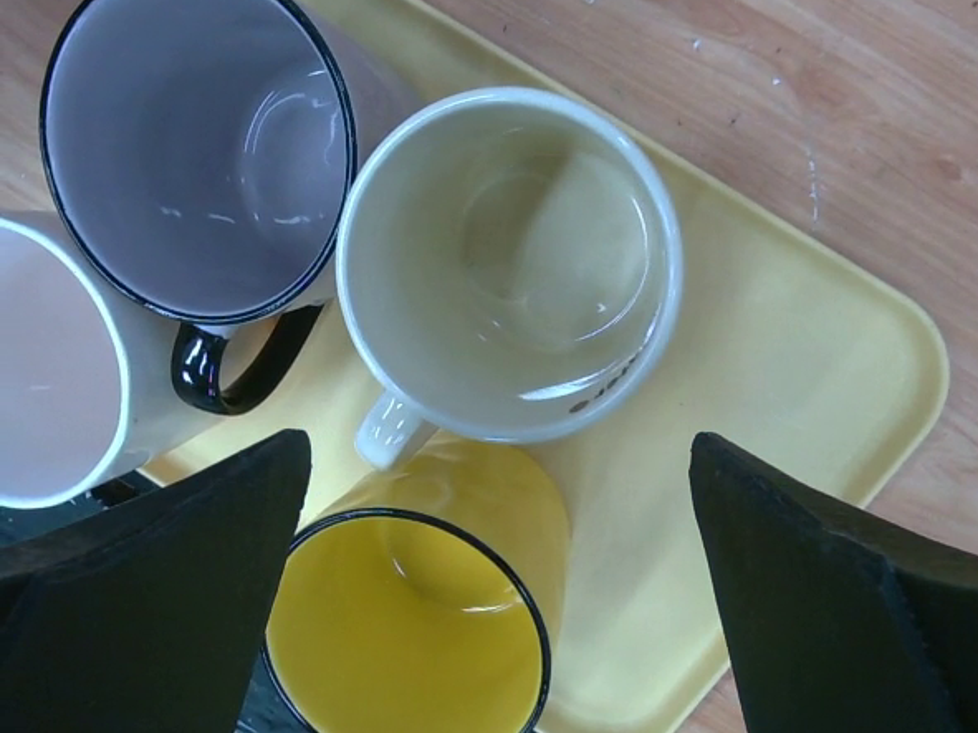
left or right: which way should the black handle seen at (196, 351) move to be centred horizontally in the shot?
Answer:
right
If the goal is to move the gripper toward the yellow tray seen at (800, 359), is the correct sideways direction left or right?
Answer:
right
